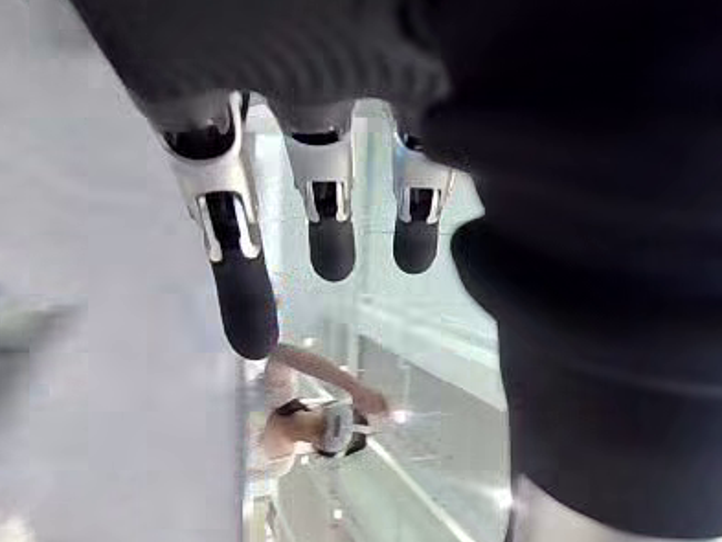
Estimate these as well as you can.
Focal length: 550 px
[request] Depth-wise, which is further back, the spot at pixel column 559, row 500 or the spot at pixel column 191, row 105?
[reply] the spot at pixel column 191, row 105
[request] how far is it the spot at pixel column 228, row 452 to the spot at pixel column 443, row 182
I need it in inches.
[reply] roughly 14.8 inches
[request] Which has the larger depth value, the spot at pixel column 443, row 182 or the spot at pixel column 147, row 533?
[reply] the spot at pixel column 147, row 533
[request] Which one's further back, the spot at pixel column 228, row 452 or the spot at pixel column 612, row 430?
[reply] the spot at pixel column 228, row 452
